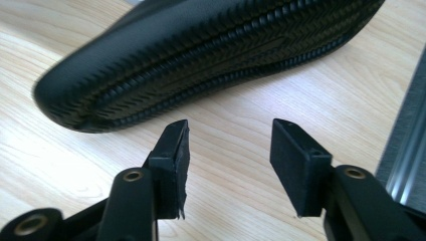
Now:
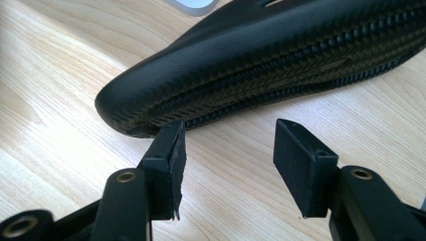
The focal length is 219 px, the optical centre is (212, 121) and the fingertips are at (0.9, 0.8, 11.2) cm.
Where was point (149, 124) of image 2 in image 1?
[97, 117]
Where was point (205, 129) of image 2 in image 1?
[161, 119]
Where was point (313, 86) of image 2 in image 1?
[262, 69]
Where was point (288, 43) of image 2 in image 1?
[223, 19]
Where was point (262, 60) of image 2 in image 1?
[202, 39]
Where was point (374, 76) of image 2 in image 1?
[322, 56]
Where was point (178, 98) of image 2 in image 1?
[117, 87]
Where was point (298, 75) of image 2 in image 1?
[240, 57]
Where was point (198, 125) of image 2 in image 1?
[152, 115]
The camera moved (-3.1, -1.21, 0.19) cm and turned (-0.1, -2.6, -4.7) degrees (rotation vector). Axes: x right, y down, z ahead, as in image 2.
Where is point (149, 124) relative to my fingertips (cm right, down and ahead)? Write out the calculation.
In image 1: (97, 117)
Lens distortion: small
Corrected for the turn = (97, 117) rotated by (0.1, 2.6, 4.7) degrees = (110, 108)
Parallax in x = 110 - 149 = -39 px
Pixels from centre = 110 - 212 = -102 px
Depth = (focal length * move right - pixels from centre * move ahead) / parallax = (219 * (-3.1) - (-102) * 0.19) / (-39) = (-678.9 - (-19.38)) / (-39) = -659.52 / (-39) = 16.9 cm
Right of the camera = (x - centre x) * depth / focal length = (149 - 212) * 16.9 / 219 = -4.9 cm
Down from the camera = (y - centre y) * depth / focal length = (124 - 121) * 16.9 / 219 = 0.2 cm
Offset = (right, down, depth) - fingertips = (-4.9, 0.2, 16.9) - (0.9, 0.8, 11.2) = (-5.8, -0.6, 5.7) cm
Between the fingers? no
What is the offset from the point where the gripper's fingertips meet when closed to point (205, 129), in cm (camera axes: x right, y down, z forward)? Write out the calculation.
In image 1: (161, 119)
Lens distortion: small
Corrected for the turn = (161, 119) rotated by (0.1, 2.6, 4.7) degrees = (172, 115)
Parallax in x = 172 - 205 = -33 px
Pixels from centre = 172 - 212 = -40 px
Depth = (focal length * move right - pixels from centre * move ahead) / parallax = (219 * (-3.1) - (-40) * 0.19) / (-33) = (-678.9 - (-7.6)) / (-33) = -671.3 / (-33) = 20.3 cm
Right of the camera = (x - centre x) * depth / focal length = (205 - 212) * 20.3 / 219 = -0.6 cm
Down from the camera = (y - centre y) * depth / focal length = (129 - 121) * 20.3 / 219 = 0.7 cm
Offset = (right, down, depth) - fingertips = (-0.6, 0.7, 20.3) - (0.9, 0.8, 11.2) = (-1.5, -0.1, 9.1) cm
Between the fingers? no
